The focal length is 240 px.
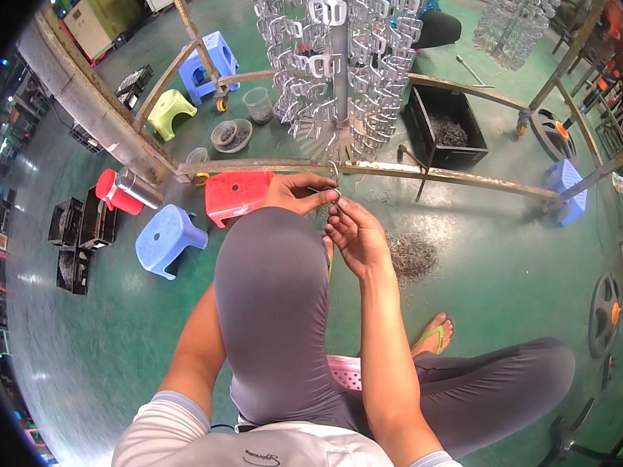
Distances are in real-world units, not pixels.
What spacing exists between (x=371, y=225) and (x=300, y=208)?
110 mm

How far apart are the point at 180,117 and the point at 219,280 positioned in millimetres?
1135

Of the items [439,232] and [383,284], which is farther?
[439,232]

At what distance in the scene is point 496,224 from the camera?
0.72 m

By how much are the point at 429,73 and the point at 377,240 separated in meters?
1.11

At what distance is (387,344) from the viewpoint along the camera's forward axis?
322 millimetres

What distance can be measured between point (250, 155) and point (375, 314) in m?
0.76

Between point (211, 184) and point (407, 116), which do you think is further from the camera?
point (407, 116)

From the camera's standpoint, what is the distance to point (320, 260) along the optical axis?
0.22 meters

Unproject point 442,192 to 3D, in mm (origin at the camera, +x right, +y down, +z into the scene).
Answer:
(477, -150, 774)

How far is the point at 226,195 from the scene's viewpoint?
0.74 metres

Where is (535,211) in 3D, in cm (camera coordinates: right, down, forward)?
(97.1, -9.5, 69.8)

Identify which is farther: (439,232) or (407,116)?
(407,116)

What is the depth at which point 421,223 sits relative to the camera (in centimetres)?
74.2

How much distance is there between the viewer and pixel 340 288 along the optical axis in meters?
0.70

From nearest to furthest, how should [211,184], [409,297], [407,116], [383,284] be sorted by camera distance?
[383,284]
[409,297]
[211,184]
[407,116]

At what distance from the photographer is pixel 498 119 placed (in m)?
0.81

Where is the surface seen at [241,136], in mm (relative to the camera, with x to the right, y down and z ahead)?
(-284, -381, 868)

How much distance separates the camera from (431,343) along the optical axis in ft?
1.89

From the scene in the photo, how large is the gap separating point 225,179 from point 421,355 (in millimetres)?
815

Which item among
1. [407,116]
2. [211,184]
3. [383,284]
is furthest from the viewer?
[407,116]

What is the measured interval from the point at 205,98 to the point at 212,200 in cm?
67.6

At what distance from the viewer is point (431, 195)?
0.77 m
